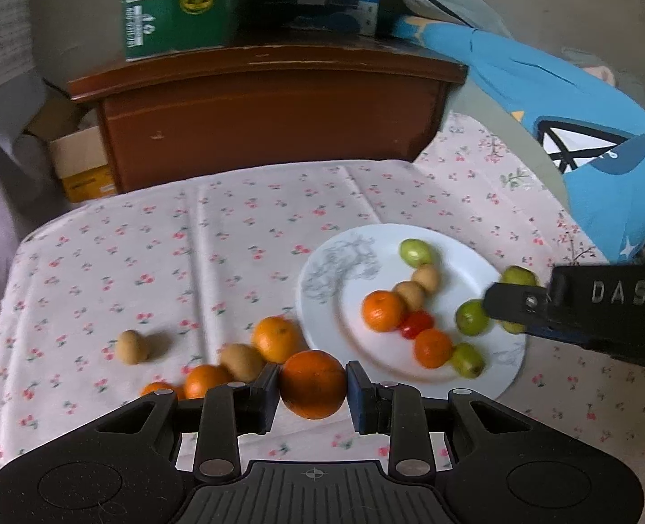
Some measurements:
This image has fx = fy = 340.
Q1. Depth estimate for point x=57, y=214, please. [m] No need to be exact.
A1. About 0.47 m

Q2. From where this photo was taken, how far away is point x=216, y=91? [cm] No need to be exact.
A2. About 33 cm

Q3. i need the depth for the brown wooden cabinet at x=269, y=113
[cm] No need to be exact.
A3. About 38 cm

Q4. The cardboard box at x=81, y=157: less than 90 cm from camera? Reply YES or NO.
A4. YES

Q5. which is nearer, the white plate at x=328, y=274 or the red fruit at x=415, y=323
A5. The red fruit

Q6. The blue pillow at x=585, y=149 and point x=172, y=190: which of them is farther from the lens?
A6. Point x=172, y=190

